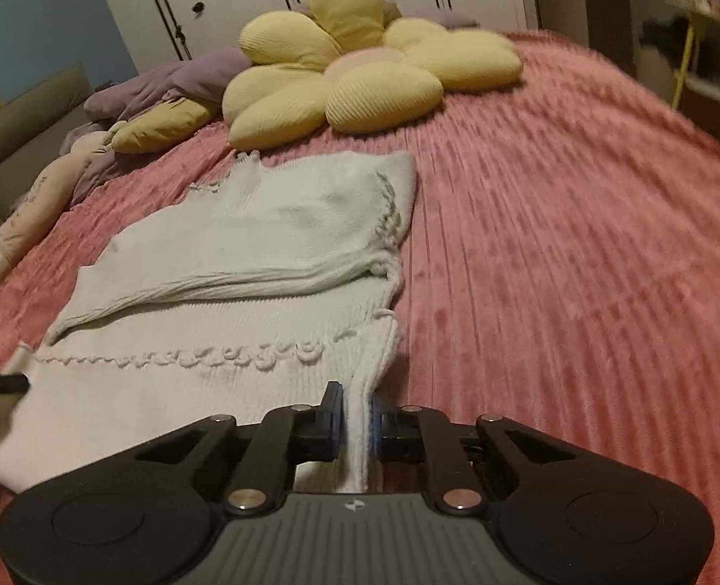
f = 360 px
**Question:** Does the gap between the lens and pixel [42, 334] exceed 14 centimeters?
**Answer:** yep

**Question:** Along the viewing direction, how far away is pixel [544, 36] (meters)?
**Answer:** 0.661 meters

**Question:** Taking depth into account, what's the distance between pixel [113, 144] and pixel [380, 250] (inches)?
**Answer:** 34.5 inches

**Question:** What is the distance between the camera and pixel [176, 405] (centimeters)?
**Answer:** 18.1 centimeters

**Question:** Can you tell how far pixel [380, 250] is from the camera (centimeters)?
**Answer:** 24.5 centimeters

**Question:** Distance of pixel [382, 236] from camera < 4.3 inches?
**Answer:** nope

